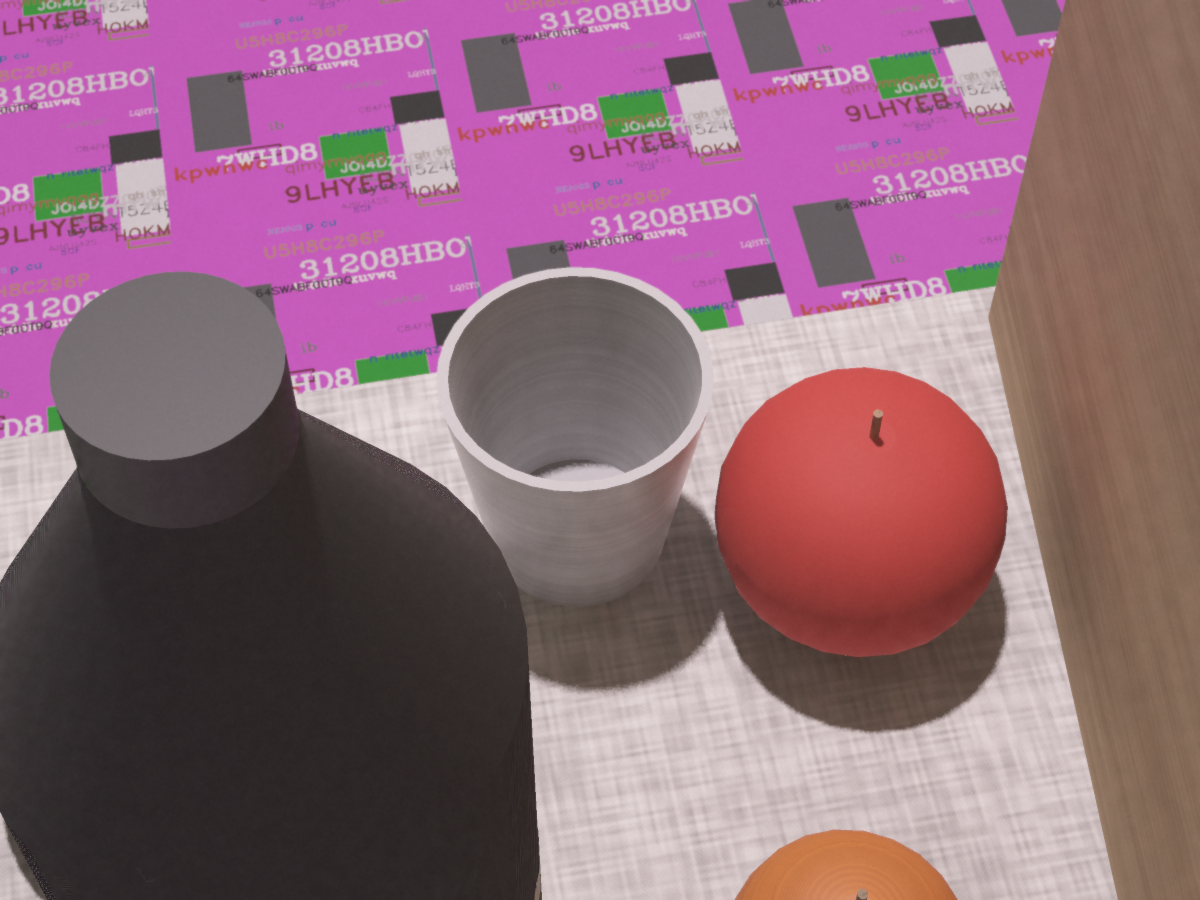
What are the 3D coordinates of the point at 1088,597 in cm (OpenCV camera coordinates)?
(13.0, 3.9, 57.6)

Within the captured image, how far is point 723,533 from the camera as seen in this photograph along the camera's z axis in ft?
1.90

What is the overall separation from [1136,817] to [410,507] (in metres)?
0.29

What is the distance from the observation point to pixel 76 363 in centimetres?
27.7

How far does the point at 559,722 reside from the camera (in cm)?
59.4

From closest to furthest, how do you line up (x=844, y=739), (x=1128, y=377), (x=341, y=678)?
(x=341, y=678), (x=1128, y=377), (x=844, y=739)

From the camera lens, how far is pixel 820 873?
20.17 inches

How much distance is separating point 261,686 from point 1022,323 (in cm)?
37.8

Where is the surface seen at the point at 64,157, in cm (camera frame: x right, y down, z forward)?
(-37.8, -20.6, 152.7)

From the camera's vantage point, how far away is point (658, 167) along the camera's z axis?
1.52m

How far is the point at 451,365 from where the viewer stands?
1.870ft

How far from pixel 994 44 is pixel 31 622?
137.0 cm

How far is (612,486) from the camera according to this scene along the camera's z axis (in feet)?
1.79

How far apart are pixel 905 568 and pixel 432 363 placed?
2.944 ft

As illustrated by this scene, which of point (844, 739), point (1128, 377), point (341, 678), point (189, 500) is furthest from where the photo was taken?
point (844, 739)

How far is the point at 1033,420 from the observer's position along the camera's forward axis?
62.4 cm

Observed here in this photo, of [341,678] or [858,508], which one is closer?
[341,678]

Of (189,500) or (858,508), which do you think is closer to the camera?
(189,500)

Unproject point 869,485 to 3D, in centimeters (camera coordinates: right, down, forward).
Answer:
(6.9, 0.9, 55.3)

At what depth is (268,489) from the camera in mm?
284

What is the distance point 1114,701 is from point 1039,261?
127 mm

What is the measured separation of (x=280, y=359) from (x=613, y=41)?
134.7 centimetres

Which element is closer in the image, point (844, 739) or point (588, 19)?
point (844, 739)
